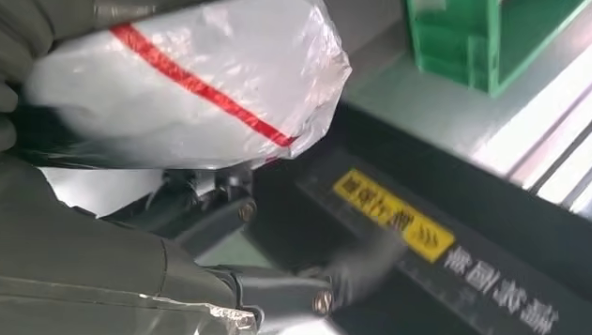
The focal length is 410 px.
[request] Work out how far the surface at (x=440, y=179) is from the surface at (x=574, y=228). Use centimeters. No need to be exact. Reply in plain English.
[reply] My estimate is 9cm.
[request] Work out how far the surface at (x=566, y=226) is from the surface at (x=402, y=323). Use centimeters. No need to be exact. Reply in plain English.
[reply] My estimate is 11cm.
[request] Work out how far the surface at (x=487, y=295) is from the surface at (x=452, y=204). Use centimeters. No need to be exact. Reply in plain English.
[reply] My estimate is 7cm.
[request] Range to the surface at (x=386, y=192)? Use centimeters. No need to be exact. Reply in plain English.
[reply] Maybe 30cm.
